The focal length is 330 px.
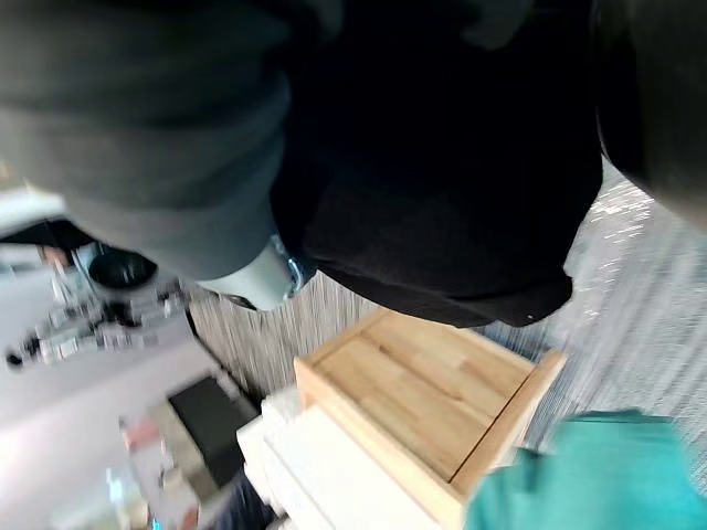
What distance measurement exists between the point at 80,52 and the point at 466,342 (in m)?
0.803

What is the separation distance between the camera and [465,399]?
2.102ft

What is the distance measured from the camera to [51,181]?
0.207ft

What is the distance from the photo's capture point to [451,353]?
0.736 m

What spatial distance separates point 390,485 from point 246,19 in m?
0.699

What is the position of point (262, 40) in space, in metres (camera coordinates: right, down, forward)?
(-0.014, -0.040, 0.056)

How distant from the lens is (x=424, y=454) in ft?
1.838

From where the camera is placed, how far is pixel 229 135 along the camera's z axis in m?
0.062

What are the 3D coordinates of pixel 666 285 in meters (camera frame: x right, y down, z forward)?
(0.545, 0.012, 0.559)

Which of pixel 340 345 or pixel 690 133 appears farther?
pixel 340 345

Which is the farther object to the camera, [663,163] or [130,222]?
[663,163]

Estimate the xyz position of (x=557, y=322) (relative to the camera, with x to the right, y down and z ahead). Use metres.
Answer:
(0.455, 0.096, 0.714)

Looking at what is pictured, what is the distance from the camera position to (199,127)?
5.9 cm

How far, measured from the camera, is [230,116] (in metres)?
0.061

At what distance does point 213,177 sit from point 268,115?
16 mm

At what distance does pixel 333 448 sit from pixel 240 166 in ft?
2.267

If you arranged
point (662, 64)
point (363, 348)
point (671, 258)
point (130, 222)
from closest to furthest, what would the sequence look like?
1. point (130, 222)
2. point (662, 64)
3. point (671, 258)
4. point (363, 348)

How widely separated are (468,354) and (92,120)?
0.772 metres

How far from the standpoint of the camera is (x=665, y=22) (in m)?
0.118

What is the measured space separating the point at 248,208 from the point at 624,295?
75.4cm

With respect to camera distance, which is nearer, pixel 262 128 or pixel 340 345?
pixel 262 128

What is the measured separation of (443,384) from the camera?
2.198 ft

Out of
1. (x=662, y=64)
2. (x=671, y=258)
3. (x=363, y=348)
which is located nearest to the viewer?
(x=662, y=64)
